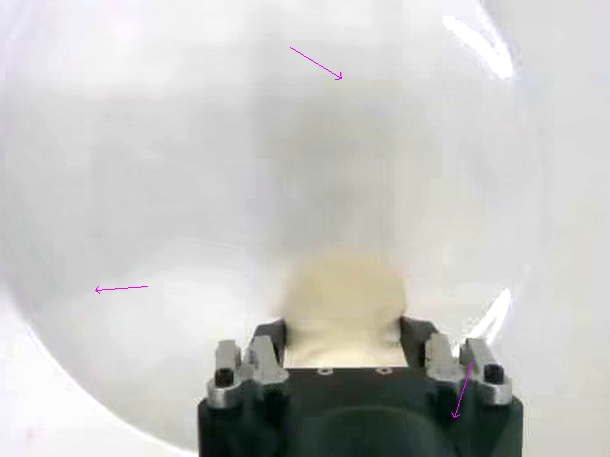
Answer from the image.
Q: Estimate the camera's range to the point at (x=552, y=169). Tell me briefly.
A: Approximately 29.8 centimetres.
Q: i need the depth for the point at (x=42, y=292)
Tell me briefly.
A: Approximately 22.4 centimetres.
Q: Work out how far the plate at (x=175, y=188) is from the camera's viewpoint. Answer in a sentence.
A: I'd say 23.3 centimetres.
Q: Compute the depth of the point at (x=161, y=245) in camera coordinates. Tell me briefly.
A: Estimated at 23.5 centimetres.
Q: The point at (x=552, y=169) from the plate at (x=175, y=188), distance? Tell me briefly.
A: approx 26.7 centimetres
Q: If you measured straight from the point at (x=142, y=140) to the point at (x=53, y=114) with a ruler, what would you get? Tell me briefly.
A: ~4.2 centimetres
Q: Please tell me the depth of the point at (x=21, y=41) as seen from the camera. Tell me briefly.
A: About 22.1 centimetres.
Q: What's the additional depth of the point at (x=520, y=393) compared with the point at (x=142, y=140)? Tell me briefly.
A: Roughly 7.1 centimetres farther from the camera.
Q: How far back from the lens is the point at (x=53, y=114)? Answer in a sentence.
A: The point at (x=53, y=114) sits about 21.3 centimetres away.
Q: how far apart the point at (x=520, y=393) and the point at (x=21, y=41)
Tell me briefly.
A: Around 39.1 centimetres, point to point.
